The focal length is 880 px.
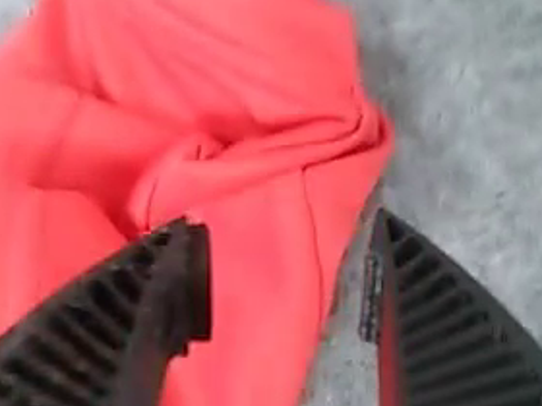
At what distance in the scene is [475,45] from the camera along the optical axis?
0.214 metres

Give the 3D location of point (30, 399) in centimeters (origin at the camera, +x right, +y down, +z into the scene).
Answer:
(-2.5, 2.0, 9.4)

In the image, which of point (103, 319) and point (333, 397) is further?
point (333, 397)

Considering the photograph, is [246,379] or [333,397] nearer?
[246,379]

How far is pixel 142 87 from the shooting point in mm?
207

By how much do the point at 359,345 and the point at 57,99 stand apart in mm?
94

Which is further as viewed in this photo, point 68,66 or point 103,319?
point 68,66

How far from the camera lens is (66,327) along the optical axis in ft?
0.343

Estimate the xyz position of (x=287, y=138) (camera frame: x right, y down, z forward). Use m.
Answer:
(0.004, -0.014, 0.195)

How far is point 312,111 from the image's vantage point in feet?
0.639

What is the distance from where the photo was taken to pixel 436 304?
0.371 feet

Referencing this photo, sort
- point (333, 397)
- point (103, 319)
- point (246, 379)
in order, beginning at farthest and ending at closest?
point (333, 397) > point (246, 379) > point (103, 319)

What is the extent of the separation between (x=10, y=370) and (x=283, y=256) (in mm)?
98

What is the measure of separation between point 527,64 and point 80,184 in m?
0.112

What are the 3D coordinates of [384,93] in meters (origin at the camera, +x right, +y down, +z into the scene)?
(0.028, -0.027, 0.213)

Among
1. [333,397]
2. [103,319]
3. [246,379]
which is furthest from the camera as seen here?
[333,397]

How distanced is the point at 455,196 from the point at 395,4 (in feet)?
0.162

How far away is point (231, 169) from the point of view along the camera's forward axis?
0.194m

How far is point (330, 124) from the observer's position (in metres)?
0.194

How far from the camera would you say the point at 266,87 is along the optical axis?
7.77 inches

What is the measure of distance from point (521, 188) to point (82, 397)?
149 mm

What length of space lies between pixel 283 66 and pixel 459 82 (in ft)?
0.156

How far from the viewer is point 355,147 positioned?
195 millimetres
